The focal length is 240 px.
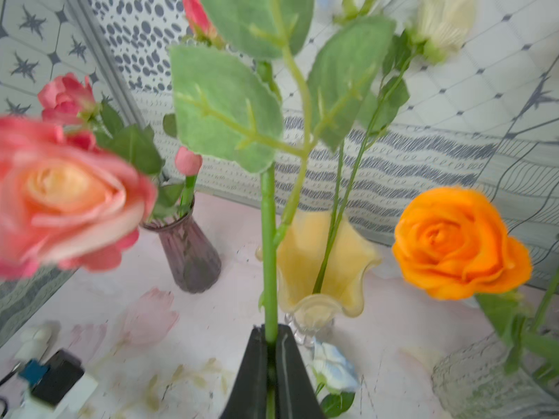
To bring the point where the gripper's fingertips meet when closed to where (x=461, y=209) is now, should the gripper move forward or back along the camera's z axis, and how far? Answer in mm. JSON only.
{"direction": "forward", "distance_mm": 54}

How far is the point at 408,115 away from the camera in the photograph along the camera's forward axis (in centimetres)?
40.1

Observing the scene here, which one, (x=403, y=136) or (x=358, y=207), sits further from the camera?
(x=358, y=207)

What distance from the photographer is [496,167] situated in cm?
40.8

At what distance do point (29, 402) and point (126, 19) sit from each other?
0.596 m

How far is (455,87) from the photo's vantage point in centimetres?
35.5

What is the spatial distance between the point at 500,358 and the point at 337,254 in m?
0.195

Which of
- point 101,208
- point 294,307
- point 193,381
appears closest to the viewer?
point 101,208

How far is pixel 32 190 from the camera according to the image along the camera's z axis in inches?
3.79

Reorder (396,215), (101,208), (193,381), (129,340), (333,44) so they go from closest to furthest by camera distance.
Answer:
(333,44), (101,208), (193,381), (129,340), (396,215)

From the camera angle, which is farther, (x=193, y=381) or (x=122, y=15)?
(x=122, y=15)

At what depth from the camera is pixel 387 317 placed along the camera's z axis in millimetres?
466

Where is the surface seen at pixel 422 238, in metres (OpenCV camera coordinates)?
(0.097, 0.018, 0.165)

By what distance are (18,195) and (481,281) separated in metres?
0.236

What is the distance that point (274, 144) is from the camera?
68 mm

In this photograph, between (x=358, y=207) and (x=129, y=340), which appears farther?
(x=358, y=207)

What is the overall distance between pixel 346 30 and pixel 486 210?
0.430 feet

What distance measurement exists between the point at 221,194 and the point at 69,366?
0.527 m

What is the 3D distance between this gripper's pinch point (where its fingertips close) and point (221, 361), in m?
0.400

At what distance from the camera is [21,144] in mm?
93

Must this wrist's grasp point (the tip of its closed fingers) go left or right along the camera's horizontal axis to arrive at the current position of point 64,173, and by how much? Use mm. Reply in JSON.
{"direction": "left", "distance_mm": 93}

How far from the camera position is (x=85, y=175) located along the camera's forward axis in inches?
4.09

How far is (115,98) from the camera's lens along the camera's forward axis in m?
0.585

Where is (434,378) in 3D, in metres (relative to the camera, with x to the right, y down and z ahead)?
(0.249, 0.255, 0.397)

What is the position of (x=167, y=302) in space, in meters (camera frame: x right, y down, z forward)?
(-0.241, 0.185, 0.495)

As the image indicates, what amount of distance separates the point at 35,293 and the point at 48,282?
28 mm

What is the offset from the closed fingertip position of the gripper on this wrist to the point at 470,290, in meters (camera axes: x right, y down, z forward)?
(0.114, -0.005, 0.046)
